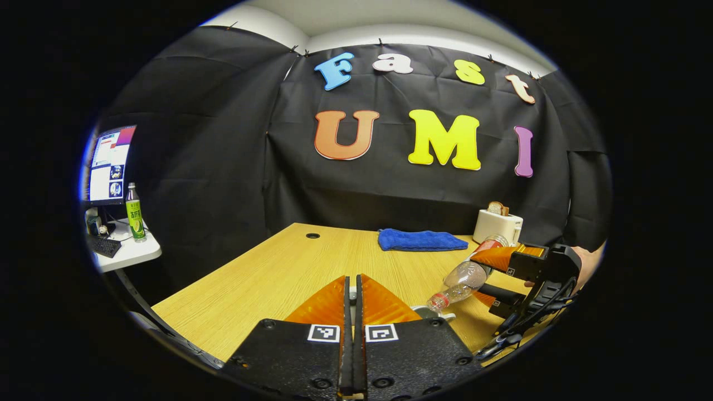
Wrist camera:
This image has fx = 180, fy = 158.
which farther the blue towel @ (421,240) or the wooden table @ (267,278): blue towel
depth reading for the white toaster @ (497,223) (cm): 51.3
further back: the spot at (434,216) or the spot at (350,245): spot at (434,216)
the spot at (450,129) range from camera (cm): 66.7
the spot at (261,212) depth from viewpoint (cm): 80.6
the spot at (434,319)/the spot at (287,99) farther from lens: spot at (287,99)
